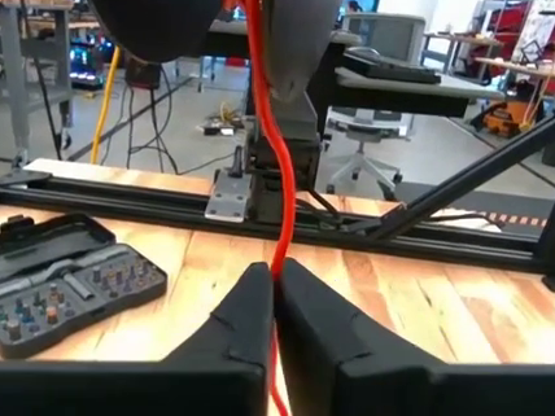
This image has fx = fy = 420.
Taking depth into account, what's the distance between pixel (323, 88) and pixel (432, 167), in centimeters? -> Approximately 271.9 cm.
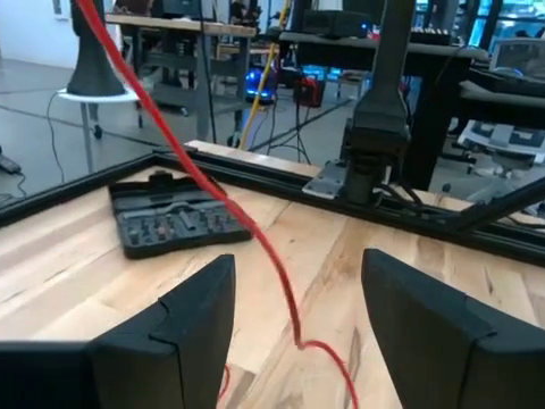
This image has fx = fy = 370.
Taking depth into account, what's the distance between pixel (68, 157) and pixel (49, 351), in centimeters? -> Approximately 303.7 cm.
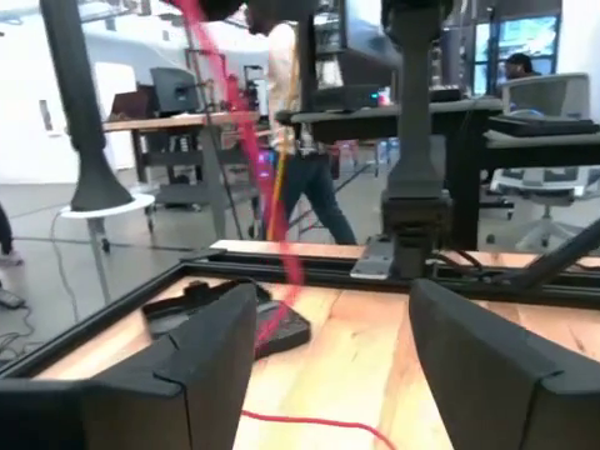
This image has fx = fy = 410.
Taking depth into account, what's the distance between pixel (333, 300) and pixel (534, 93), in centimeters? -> Approximately 231.2 cm.
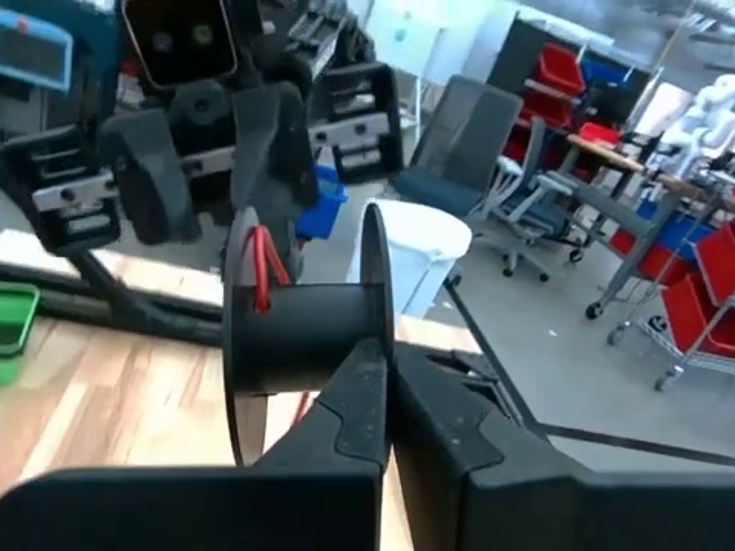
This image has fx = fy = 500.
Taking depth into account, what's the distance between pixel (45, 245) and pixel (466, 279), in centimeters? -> Approximately 317.2 cm.
